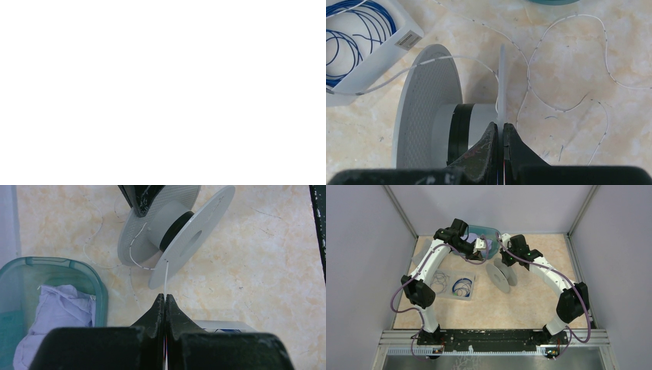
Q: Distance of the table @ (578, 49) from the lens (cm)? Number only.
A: 31.4
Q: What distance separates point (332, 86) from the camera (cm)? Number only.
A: 35.1
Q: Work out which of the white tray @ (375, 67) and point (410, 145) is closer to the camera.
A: point (410, 145)
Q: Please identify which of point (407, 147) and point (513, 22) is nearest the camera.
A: point (407, 147)
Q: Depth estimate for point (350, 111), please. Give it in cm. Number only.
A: 35.6
